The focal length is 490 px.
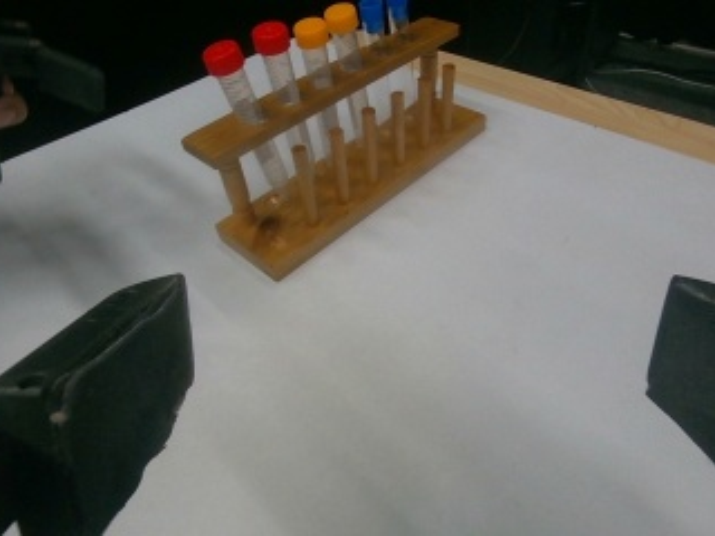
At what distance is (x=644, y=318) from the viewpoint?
27.2cm

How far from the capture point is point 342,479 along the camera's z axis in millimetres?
226

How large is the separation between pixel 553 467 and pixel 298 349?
0.476 feet

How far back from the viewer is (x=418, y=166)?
1.232 feet

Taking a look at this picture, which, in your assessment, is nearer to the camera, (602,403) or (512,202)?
(602,403)

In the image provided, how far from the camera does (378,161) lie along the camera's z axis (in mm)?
376

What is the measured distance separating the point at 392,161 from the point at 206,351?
196mm

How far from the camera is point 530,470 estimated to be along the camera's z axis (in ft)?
0.723

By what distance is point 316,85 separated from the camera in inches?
12.87

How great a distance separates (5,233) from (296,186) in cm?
23.5

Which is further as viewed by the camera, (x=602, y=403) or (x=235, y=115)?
(x=235, y=115)

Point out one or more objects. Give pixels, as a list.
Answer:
- rack [345, 144]

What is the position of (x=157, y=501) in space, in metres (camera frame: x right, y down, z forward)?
(-0.093, 0.109, 0.227)

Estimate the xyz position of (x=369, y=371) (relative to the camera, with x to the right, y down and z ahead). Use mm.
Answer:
(7, 57, 266)

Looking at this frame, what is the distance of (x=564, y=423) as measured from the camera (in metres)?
0.234

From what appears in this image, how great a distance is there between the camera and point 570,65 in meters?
1.577

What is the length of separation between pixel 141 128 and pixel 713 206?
50.3 centimetres

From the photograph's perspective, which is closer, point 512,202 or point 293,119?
point 293,119
